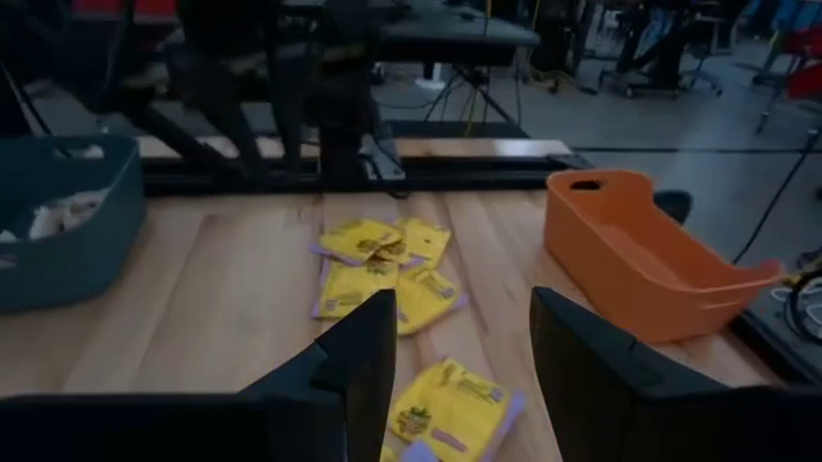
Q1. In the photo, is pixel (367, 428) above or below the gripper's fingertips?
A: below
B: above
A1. A: below

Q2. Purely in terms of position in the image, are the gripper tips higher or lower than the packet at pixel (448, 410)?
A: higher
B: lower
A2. A: higher

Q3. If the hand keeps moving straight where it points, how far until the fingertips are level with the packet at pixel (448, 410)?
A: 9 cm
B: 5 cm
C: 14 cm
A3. C: 14 cm

